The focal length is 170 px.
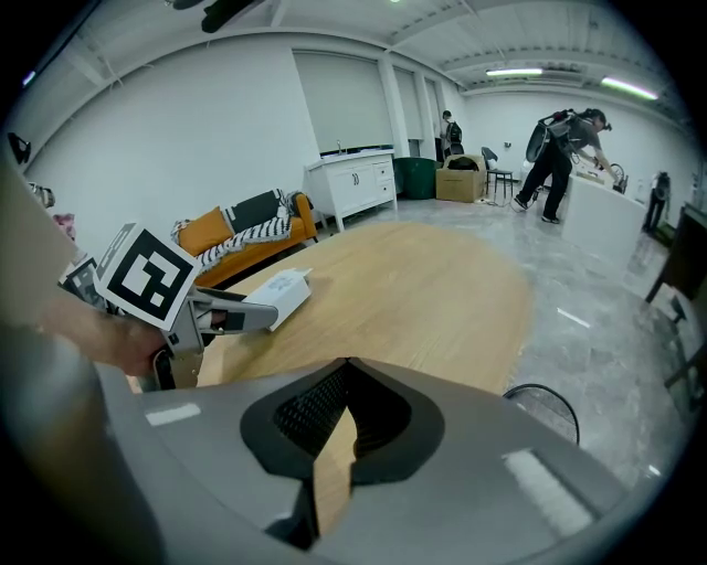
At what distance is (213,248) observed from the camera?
1.22 meters

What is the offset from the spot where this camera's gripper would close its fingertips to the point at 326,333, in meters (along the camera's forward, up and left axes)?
(0.111, -0.022, 0.025)

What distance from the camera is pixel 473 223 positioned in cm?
139.3

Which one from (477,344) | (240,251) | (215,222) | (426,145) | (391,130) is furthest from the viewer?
(426,145)

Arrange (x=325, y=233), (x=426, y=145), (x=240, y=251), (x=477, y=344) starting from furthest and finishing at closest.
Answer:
(x=426, y=145) → (x=325, y=233) → (x=240, y=251) → (x=477, y=344)

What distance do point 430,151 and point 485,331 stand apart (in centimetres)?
413.2

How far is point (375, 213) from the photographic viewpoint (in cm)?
222.0

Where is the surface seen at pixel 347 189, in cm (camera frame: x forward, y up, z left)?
(169.3, 96.5, 3.2)

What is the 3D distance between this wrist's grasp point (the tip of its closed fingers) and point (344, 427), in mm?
85

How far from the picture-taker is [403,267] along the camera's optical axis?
304 mm

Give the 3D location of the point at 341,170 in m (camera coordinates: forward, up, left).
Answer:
(1.565, 1.118, 0.088)

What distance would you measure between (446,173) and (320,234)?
1941 millimetres

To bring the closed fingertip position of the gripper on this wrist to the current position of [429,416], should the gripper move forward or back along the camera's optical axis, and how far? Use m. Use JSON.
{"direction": "back", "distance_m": 0.048}

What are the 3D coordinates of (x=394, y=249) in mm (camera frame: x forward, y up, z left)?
(363, 63, -99)

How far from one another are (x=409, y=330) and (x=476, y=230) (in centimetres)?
160.8

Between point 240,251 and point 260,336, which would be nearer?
point 260,336

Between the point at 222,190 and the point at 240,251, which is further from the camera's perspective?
the point at 222,190

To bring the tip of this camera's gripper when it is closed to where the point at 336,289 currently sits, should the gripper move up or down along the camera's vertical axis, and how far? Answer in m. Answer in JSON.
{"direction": "up", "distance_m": 0.033}

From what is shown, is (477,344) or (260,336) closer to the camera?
(477,344)

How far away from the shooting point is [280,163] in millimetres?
1600

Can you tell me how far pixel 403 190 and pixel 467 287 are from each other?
2.87 meters

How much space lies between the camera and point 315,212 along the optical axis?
2122mm

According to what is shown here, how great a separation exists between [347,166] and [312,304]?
1787mm

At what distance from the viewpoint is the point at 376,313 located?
0.23 metres

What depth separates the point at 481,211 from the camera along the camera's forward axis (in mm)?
1625

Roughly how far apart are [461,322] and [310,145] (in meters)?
2.32

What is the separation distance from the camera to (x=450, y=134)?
243.9 cm
